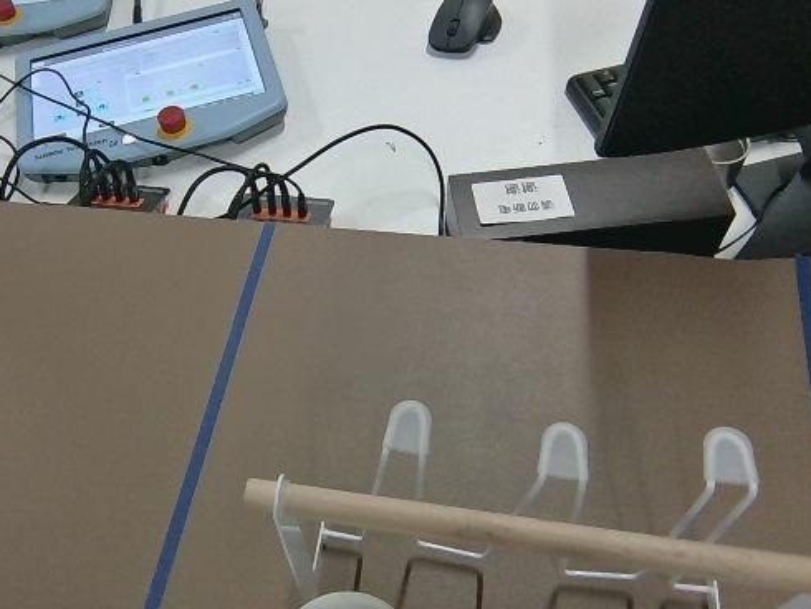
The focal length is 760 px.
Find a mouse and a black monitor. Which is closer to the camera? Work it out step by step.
Mouse: pixel (469, 20), depth ≈ 87.1 cm
Black monitor: pixel (729, 53), depth ≈ 51.5 cm
Comparison: 51.5 < 87.1
Closer: black monitor
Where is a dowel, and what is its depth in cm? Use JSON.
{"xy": [611, 546], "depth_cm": 29.0}
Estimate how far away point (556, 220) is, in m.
0.648
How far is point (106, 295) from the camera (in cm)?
61.1
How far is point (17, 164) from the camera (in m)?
0.828
